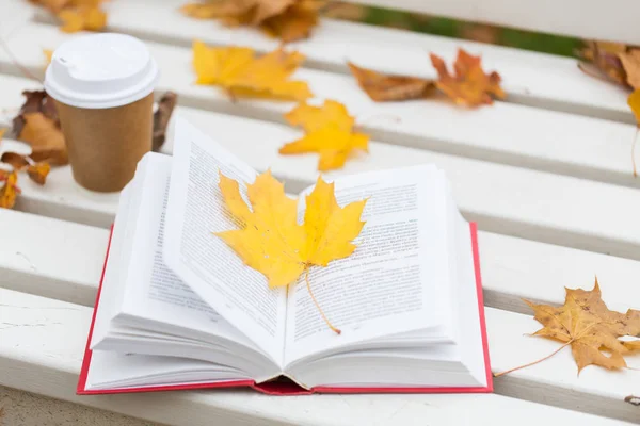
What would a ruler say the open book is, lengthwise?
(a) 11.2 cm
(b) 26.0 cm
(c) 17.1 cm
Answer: (b)
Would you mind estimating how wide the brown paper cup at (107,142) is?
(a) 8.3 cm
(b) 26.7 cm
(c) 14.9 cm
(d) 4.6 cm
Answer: (a)
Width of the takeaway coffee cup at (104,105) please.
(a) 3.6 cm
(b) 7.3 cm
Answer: (b)
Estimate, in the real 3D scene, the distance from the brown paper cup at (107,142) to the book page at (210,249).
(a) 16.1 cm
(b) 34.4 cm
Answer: (a)
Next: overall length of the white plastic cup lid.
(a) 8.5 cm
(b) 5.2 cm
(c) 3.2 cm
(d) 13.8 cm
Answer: (a)
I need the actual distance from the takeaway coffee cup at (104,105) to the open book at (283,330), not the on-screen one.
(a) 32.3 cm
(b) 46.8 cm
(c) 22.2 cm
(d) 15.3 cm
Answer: (c)
